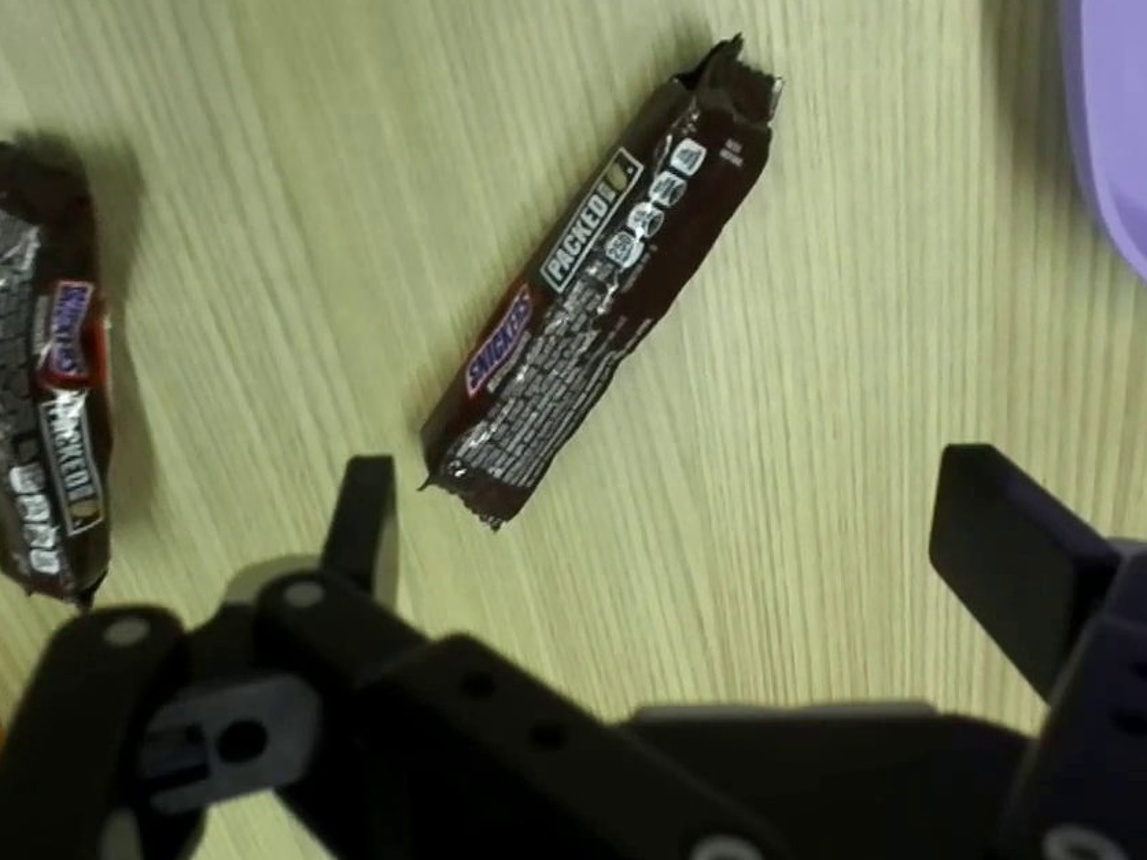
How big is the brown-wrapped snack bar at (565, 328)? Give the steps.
True span: about 13.3 cm
Edges: (447, 490), (755, 70)
Span in pixels = sqrt((755 - 447)^2 + (490 - 70)^2) = 521 px
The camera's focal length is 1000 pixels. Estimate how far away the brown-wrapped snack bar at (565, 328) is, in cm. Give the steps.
Distance from the camera = focal length * true span / span in pixels = 1000 * 13.3 / 521 = 25.5 cm
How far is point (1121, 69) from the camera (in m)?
0.25
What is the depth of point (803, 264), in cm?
27.3
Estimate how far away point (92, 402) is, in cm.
26.6
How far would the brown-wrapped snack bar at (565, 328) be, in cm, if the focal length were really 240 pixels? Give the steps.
Distance from the camera = focal length * true span / span in pixels = 240 * 13.3 / 521 = 6.1 cm
